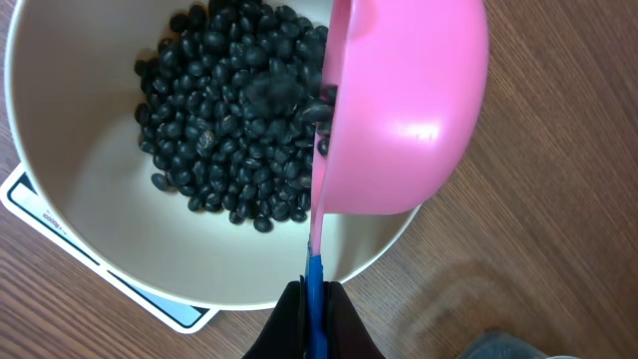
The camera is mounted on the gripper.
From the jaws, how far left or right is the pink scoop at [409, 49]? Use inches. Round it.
Right by 1 in.
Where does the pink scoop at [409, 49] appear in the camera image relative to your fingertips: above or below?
Above.
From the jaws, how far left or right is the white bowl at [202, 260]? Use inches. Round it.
Left by 2 in.
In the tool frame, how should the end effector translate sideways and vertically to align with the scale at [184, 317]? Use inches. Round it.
Left by 4 in, then down by 4 in.
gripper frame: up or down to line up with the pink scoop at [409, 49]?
Up.
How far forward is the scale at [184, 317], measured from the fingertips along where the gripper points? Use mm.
89 mm.
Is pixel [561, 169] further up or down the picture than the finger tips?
Up.
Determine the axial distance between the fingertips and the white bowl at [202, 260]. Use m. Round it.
0.05 m.
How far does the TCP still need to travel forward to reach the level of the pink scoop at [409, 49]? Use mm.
15 mm.
